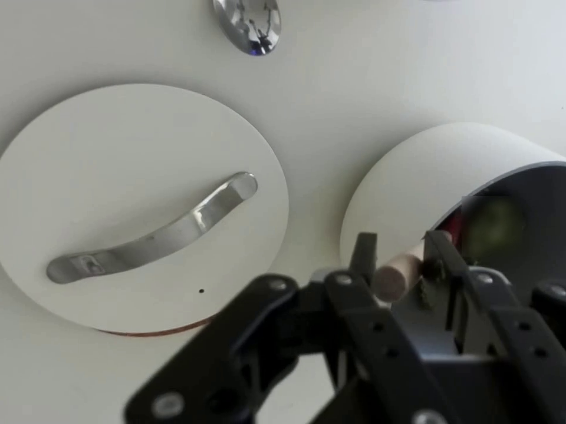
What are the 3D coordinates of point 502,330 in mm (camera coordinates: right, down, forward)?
(49, 27, 93)

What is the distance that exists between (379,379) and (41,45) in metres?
0.280

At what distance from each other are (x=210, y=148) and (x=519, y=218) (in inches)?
11.89

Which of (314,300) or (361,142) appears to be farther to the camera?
(361,142)

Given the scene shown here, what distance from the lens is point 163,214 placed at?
0.331 m

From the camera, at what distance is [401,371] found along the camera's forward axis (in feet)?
0.263

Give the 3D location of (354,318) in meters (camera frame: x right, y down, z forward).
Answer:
(0.017, 0.025, 0.100)

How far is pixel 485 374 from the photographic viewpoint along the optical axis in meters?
0.088

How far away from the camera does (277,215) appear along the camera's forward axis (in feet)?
1.176

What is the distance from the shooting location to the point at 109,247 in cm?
33.2

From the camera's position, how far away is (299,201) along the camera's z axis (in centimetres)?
37.3

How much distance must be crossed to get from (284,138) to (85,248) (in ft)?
0.550

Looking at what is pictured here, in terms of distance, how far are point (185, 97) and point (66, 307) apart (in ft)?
0.613

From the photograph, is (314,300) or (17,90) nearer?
(314,300)

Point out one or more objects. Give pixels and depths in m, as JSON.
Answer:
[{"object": "lid", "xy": [137, 203], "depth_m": 0.323}, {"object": "spatula", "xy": [395, 281], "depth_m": 0.158}, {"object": "broccoli", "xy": [494, 227], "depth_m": 0.407}]

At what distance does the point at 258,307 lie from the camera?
113 millimetres

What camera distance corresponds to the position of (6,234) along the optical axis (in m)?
0.309

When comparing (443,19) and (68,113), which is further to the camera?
(443,19)
